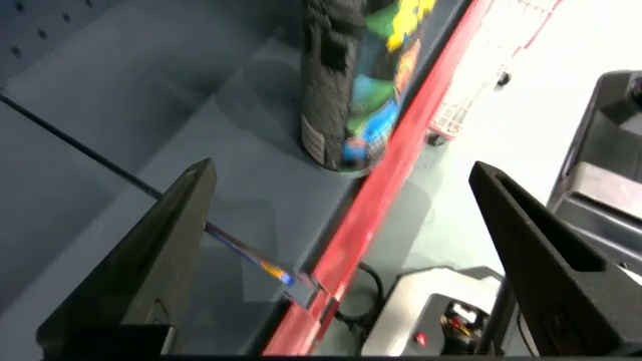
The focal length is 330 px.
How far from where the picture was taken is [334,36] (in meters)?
0.151

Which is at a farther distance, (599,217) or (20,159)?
(599,217)

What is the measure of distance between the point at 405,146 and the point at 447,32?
0.137 meters

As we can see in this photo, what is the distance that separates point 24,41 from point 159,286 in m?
0.316

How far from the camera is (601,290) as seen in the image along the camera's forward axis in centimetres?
7.7

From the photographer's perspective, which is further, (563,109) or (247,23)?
(563,109)

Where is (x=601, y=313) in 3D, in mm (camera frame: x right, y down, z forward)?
(62, 27, 72)

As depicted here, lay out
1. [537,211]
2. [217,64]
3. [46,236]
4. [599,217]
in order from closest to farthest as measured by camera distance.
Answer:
[537,211] < [46,236] < [217,64] < [599,217]

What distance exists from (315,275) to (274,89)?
161mm

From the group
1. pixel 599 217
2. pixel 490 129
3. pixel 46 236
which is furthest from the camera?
pixel 490 129

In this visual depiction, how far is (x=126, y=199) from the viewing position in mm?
236

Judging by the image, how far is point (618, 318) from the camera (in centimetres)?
7.2

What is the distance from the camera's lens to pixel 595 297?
76mm

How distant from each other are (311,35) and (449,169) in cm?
126.6

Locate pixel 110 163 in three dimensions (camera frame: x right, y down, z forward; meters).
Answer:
(-0.156, -0.018, 0.249)

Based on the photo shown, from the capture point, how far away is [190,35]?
0.311 meters

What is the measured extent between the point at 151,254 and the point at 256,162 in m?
0.173

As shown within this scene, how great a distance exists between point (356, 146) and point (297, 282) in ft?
0.318

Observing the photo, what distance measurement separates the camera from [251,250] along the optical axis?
0.731ft

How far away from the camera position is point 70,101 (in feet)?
0.893

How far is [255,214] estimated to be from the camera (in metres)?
0.234

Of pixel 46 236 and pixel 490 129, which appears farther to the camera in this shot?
pixel 490 129

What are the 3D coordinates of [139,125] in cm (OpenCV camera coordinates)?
(-14.2, -5.0, 26.5)
